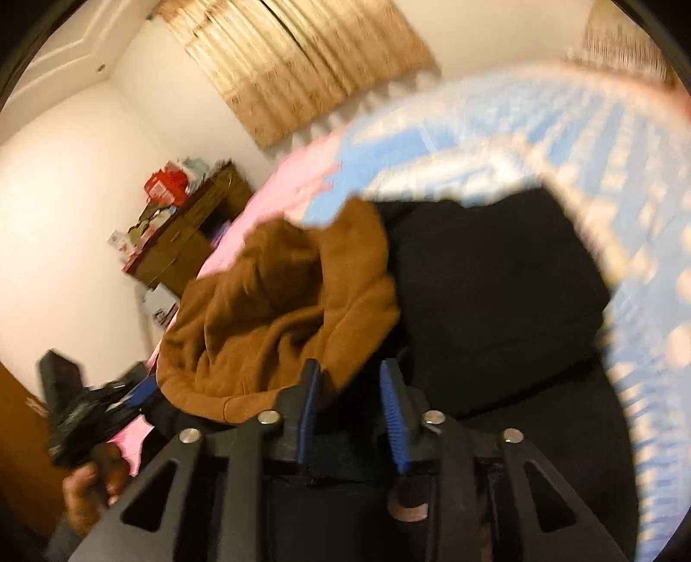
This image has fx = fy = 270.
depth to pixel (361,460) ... 12.4 centimeters
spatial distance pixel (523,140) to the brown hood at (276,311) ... 38.0 centimeters
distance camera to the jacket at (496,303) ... 13.2 centimeters
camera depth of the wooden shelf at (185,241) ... 143.5 centimeters
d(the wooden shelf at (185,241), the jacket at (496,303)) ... 174.5 centimeters
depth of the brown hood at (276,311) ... 19.5 centimeters
